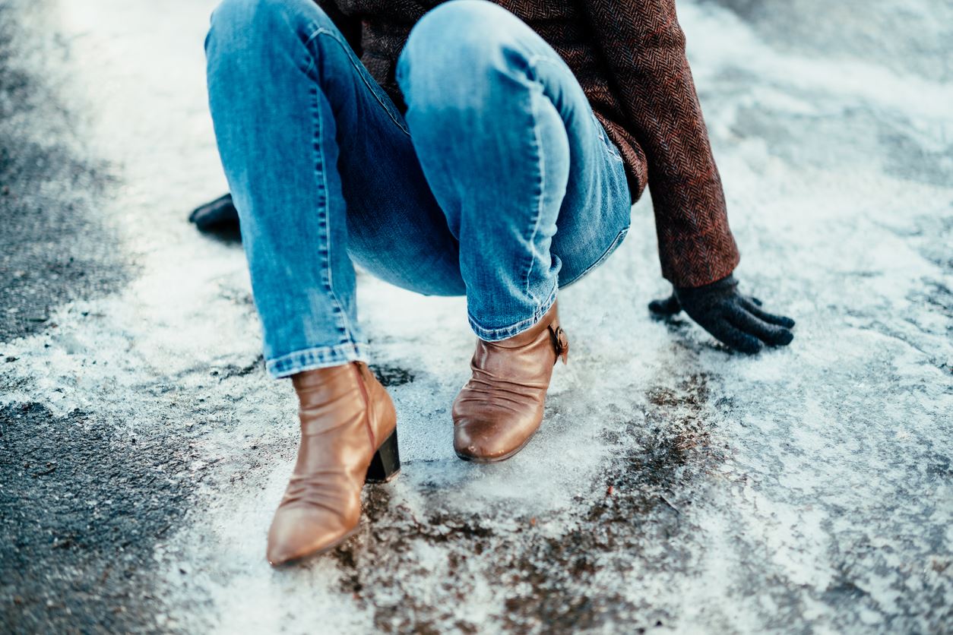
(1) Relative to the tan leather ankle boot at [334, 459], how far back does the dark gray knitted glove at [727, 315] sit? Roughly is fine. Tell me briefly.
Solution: Estimated 30 cm.
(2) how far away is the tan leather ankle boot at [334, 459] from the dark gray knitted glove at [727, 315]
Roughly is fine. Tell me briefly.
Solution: Best guess: 56 cm.
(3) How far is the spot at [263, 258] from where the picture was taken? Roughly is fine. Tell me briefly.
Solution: Close to 106 cm.
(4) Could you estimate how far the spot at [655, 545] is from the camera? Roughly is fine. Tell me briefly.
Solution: Maybe 113 cm.
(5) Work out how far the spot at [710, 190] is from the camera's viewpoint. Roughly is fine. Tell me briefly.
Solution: Roughly 127 cm.
